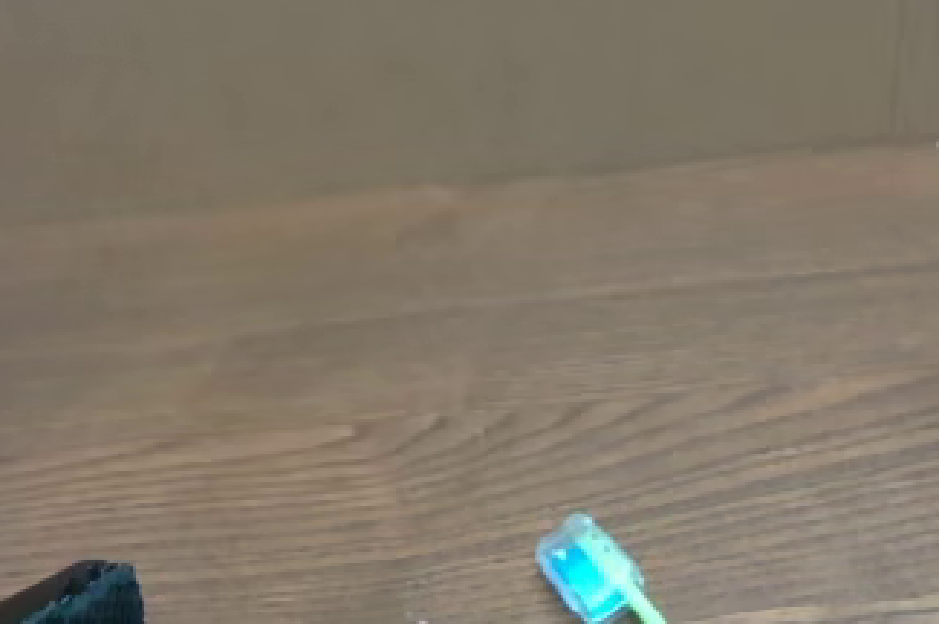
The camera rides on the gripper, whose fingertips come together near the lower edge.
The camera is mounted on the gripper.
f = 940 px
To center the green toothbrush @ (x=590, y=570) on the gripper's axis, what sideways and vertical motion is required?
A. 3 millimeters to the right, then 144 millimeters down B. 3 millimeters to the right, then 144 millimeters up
A
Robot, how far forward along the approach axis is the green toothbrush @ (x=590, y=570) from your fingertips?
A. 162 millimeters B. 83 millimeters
A
